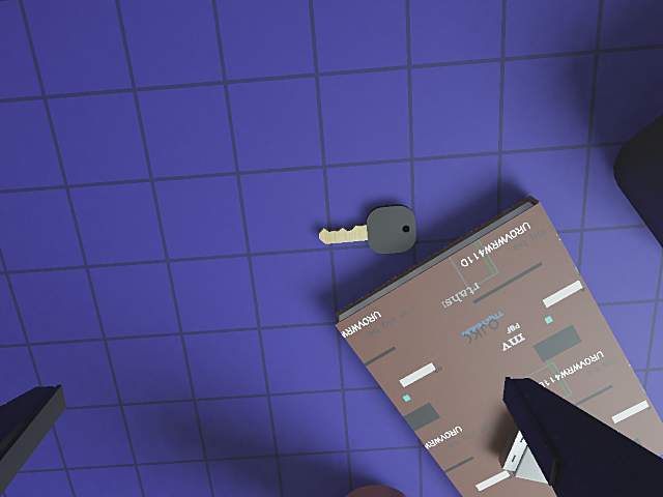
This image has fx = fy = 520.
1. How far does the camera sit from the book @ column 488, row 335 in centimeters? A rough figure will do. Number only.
28
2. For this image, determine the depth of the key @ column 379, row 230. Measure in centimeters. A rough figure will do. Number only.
27
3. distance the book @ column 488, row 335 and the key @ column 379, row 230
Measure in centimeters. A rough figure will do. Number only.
8
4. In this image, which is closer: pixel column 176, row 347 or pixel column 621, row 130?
pixel column 621, row 130
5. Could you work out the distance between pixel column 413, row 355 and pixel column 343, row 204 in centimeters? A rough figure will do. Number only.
9
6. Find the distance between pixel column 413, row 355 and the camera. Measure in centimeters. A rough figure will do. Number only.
28
